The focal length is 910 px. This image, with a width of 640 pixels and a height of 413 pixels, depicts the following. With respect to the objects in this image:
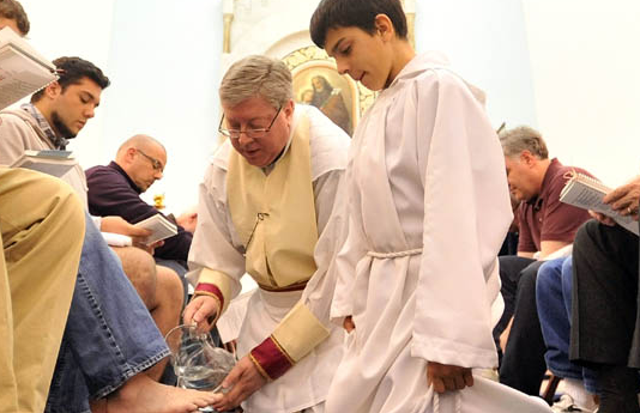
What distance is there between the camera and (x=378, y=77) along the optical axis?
2.38 meters

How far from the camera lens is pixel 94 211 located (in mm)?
4760

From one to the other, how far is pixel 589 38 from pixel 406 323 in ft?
19.2

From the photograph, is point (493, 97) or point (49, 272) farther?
point (493, 97)

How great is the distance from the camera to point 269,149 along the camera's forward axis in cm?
295

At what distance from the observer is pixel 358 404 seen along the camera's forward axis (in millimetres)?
2226

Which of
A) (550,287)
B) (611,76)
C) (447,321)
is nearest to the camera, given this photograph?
(447,321)

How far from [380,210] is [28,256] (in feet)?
2.93

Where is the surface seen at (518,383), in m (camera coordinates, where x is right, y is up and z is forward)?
(0.77, -0.69, 3.50)

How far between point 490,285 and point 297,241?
92 cm

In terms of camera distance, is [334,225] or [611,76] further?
[611,76]

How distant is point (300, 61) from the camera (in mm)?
8211

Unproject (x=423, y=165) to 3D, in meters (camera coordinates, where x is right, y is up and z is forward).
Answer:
(0.25, 0.10, 2.21)

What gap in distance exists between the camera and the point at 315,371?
287 centimetres

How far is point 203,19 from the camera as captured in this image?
28.4ft

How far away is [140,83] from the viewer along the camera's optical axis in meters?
8.46

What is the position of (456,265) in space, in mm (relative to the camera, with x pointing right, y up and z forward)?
(305, -132, 2023)

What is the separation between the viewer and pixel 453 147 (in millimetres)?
2118

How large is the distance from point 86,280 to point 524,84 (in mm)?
6895

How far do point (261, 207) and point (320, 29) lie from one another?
810mm

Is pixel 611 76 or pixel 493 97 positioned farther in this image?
pixel 493 97

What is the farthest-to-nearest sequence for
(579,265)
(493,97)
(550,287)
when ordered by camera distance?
(493,97)
(550,287)
(579,265)

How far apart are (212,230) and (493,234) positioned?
1.28 m
